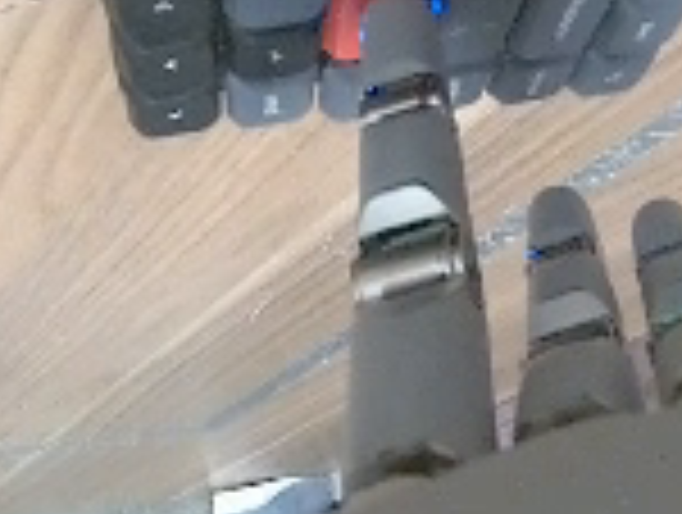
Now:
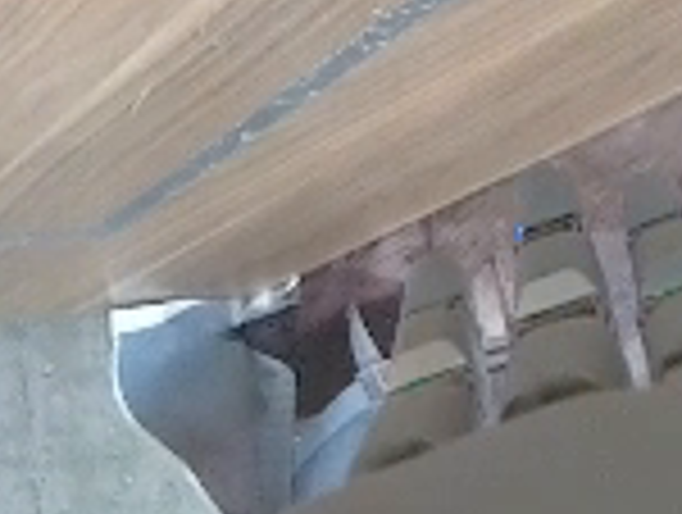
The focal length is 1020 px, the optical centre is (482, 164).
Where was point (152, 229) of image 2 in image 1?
[258, 421]
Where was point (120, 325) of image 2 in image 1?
[222, 508]
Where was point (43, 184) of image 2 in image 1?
[154, 391]
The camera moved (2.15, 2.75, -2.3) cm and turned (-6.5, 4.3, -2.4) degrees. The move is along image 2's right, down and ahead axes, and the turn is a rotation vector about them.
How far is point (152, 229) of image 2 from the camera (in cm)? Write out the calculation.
Match in image 1: (258, 421)
Lens distortion: small, but non-square pixels can throw off triangulation
Depth by eye ≈ 61.3 cm
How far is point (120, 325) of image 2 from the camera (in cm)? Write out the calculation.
Match in image 1: (222, 508)
Lens distortion: small, but non-square pixels can throw off triangulation
Depth by eye ≈ 84.0 cm
